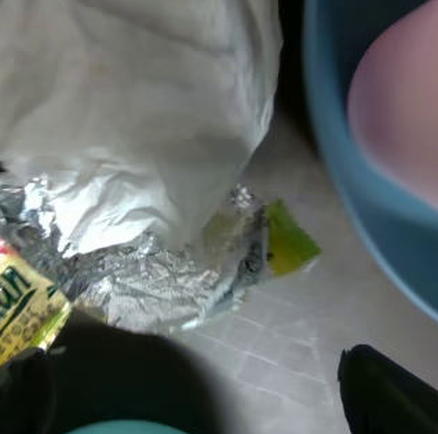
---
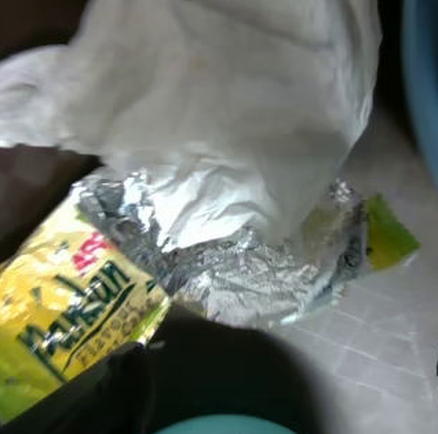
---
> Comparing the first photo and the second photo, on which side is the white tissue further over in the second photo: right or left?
right
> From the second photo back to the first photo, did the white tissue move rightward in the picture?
no
